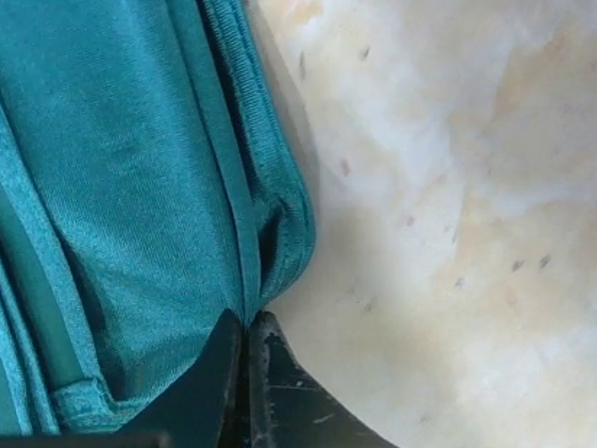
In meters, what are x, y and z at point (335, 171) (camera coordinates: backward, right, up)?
(-0.141, 0.008, 0.012)

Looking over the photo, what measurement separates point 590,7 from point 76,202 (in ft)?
0.385

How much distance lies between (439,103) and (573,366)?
0.066 meters

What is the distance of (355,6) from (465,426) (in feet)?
0.325

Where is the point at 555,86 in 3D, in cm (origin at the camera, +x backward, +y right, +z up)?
(-13.2, 5.2, 2.8)

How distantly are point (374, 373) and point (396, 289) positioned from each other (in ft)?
0.072

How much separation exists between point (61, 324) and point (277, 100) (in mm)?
78

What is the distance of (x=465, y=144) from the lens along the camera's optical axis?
13.6 cm

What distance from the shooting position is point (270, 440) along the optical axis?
0.076 m

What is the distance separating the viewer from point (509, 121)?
134mm

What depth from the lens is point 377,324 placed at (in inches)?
5.82

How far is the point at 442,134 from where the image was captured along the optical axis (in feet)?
0.448

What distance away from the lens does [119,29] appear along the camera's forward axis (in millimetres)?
137

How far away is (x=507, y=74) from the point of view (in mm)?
132

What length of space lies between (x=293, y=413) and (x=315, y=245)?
0.064 metres

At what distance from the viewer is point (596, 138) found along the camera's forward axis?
0.133 metres

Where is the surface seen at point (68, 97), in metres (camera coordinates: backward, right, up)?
(-0.142, -0.053, 0.029)

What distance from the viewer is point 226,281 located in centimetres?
14.5
